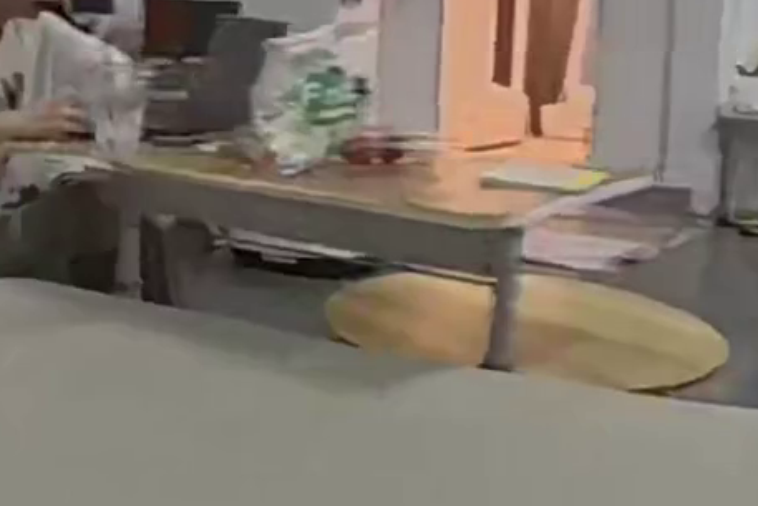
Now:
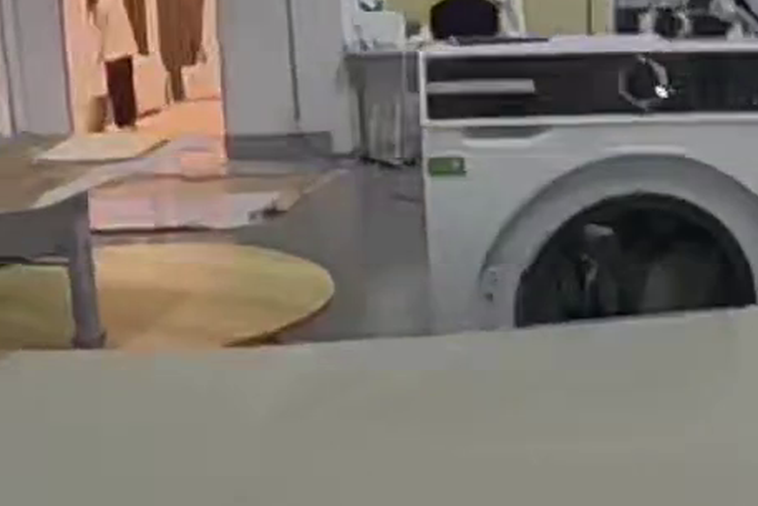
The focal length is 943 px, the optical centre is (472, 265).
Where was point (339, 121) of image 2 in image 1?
[702, 181]
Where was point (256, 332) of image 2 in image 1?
[656, 383]
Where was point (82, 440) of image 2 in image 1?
[548, 469]
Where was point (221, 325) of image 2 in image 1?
[620, 370]
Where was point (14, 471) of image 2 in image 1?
[483, 489]
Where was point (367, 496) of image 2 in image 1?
out of view
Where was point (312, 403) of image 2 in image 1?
out of view
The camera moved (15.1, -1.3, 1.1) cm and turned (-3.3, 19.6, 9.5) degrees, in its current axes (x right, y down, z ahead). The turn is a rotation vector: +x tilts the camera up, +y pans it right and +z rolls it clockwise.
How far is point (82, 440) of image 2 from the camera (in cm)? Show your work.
Match in image 1: (548, 469)
Lens distortion: too large to triangulate
Estimated depth ~ 72.6 cm
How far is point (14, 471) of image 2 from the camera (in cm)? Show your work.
Match in image 1: (483, 489)
Lens distortion: too large to triangulate
Estimated depth ~ 66.3 cm
